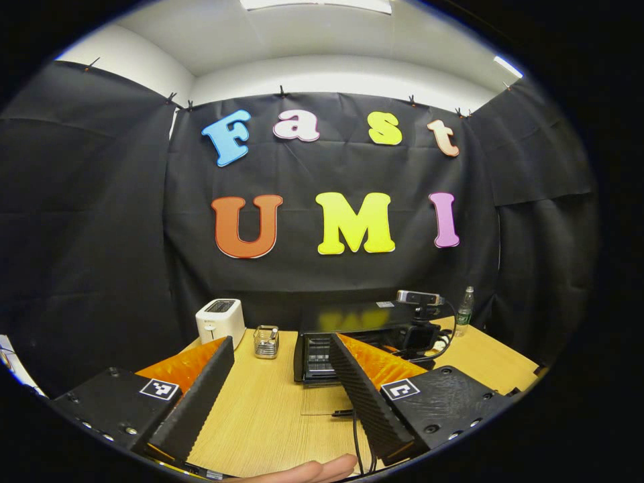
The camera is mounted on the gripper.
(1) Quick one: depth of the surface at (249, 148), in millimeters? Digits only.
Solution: 849
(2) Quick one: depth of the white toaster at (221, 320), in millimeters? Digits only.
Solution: 527
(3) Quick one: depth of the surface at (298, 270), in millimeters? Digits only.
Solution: 831
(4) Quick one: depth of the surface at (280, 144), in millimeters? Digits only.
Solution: 864
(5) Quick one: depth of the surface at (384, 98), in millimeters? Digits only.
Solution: 919
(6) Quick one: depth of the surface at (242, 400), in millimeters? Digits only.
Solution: 338
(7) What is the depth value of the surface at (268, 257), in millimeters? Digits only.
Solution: 825
